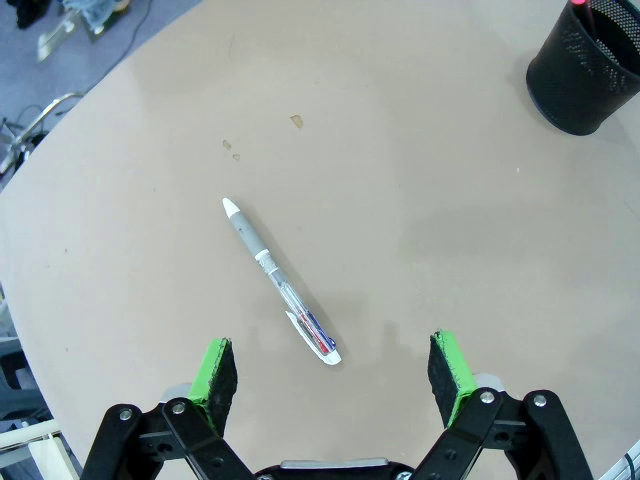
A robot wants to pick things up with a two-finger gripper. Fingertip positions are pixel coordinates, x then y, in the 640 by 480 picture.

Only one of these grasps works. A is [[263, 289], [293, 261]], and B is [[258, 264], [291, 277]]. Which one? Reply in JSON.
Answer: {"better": "A", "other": "slips"}

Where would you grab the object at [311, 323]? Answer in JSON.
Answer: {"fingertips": [[263, 297], [299, 263]]}

